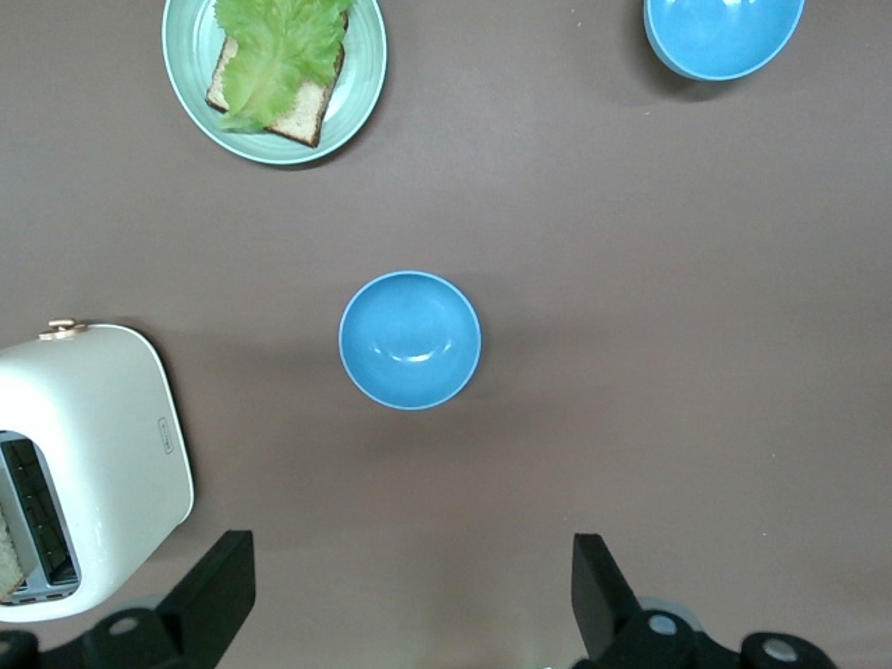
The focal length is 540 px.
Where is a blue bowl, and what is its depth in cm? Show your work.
Position in the image: (409, 342)
Edges: (339, 340), (481, 340)
Size in the image = 481 − 339 = 142 px
True size ≈ 13.6 cm
Depth = focal length × true size ÷ size in the image = 540 × 13.6 ÷ 142 = 51.7 cm
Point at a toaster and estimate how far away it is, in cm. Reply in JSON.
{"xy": [82, 466], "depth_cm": 42.3}
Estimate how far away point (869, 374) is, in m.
0.57
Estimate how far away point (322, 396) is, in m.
0.57
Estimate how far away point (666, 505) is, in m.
0.61
